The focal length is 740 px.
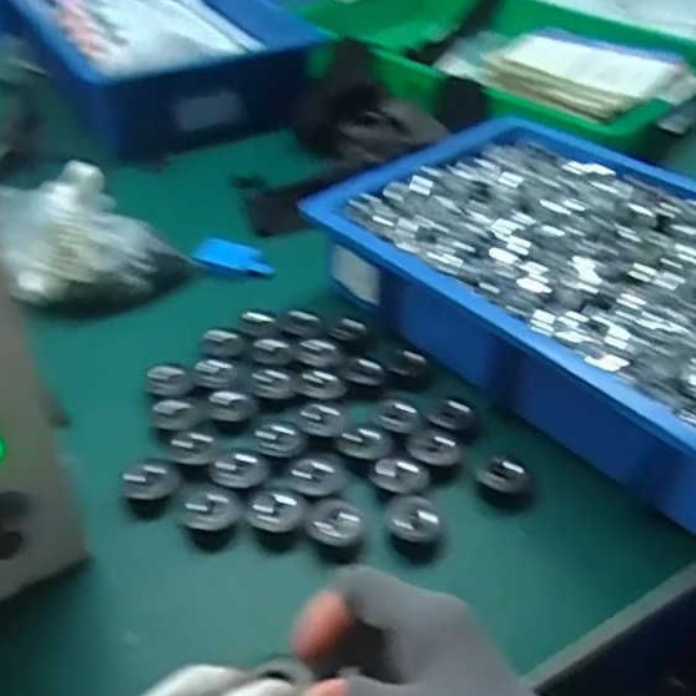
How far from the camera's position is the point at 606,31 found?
0.994 m

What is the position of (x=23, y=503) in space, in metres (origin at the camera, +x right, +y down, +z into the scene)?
(-0.183, 0.087, 0.415)

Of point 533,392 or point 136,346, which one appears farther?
point 136,346

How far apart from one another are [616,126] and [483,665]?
691 mm

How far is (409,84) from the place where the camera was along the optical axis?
91.5cm

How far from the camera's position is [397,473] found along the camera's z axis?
528 mm

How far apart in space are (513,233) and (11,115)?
638 millimetres

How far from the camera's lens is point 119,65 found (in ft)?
2.726

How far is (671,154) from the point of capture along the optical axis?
93.1 cm

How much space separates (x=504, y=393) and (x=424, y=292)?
10.1 cm

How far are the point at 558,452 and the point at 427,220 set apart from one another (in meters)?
0.227

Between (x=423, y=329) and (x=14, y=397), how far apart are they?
0.344 metres

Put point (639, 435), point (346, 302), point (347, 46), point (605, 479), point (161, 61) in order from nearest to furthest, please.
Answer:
point (639, 435) < point (605, 479) < point (346, 302) < point (161, 61) < point (347, 46)

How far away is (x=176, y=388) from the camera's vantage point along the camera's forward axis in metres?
0.585

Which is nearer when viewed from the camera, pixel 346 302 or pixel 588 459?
pixel 588 459

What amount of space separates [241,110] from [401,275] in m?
0.453

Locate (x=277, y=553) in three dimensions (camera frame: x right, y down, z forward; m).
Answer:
(-0.047, 0.136, 0.497)

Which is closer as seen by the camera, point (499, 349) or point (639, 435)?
point (639, 435)

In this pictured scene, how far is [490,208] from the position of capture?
0.665m

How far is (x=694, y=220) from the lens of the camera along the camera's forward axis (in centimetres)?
61.7

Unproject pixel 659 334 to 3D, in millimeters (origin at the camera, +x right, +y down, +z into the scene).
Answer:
(228, -10, 551)

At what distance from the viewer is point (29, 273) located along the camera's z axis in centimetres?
64.8

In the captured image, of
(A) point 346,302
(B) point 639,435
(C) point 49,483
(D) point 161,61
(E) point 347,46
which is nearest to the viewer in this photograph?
(C) point 49,483
